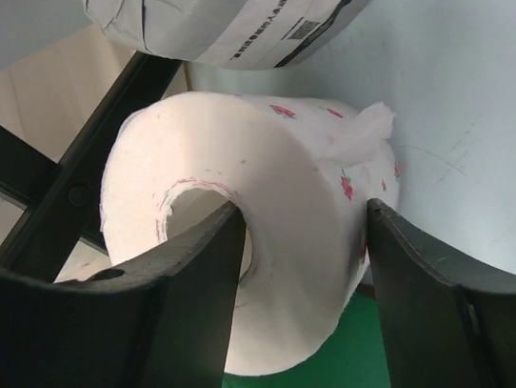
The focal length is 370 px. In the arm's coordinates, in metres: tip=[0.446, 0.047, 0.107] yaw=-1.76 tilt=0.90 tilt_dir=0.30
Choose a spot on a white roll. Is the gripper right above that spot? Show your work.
White roll: pixel (300, 163)
Spot straight below the gripper: (305, 205)
Offset right in the picture: about 0.013 m
Offset up in the picture: about 0.020 m
Picture right, in the arm's axes = (cos(yaw), sin(yaw)) = (cos(-1.76), sin(-1.76)) = (-0.188, -0.982)
Picture up, in the arm's axes = (-sin(yaw), cos(yaw)) = (0.982, -0.188)
Move = offset right * picture right + offset up * picture up = 0.013 * (-0.188, -0.982) + 0.020 * (0.982, -0.188) = (0.017, -0.017) m
Goal = tip + move = (0.446, 0.047) + (0.017, -0.017) = (0.463, 0.030) m
Length of the move = sqrt(0.017^2 + (-0.017)^2) = 0.024 m
Lined up (within 0.02 m)? 0.024 >= 0.02, so no
